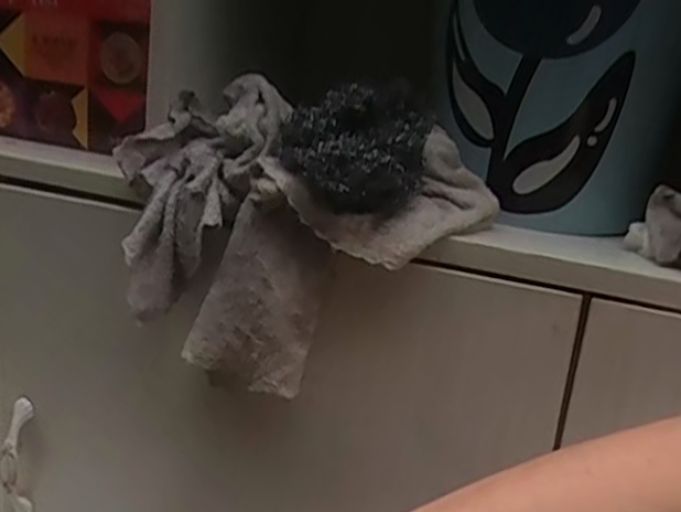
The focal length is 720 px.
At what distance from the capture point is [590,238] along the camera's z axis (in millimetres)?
547

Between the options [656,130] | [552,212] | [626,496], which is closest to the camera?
[626,496]

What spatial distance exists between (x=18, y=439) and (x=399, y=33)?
0.51 meters

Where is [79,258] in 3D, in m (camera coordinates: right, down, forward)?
(-0.216, 0.002, 0.595)

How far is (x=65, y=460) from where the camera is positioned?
2.153 feet

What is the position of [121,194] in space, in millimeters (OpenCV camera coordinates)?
(-172, -48, 563)

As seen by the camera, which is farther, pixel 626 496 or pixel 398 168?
pixel 398 168

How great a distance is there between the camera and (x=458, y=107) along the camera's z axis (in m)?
0.55

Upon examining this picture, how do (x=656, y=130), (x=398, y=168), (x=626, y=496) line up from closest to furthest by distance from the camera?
(x=626, y=496)
(x=398, y=168)
(x=656, y=130)

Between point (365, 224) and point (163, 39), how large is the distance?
8.55 inches

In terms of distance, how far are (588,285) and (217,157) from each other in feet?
0.89

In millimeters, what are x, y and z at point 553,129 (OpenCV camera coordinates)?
(154, -91, 516)

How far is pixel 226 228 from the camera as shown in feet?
1.72

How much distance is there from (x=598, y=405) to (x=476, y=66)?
257 millimetres

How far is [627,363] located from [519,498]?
0.19 meters

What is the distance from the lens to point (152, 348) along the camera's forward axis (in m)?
0.60

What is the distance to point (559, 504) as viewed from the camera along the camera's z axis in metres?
0.31

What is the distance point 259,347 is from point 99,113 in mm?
287

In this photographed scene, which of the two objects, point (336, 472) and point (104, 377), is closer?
point (336, 472)

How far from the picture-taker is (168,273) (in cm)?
53.9

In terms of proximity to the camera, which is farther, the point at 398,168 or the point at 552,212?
the point at 552,212

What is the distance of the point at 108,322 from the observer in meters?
0.61

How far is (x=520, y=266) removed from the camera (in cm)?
47.2
